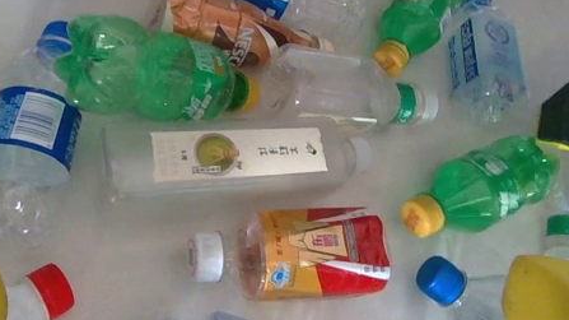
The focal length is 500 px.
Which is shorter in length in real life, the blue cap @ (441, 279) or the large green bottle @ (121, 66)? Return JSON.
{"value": "blue cap"}
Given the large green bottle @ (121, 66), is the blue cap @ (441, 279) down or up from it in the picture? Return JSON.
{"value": "down"}
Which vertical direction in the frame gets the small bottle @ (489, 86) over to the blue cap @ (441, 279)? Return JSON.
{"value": "down"}
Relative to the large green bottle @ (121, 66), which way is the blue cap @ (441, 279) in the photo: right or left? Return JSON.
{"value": "right"}
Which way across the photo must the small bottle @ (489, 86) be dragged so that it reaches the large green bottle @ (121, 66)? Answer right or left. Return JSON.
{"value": "left"}
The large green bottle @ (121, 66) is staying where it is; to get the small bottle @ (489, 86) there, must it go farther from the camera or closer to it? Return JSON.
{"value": "closer"}
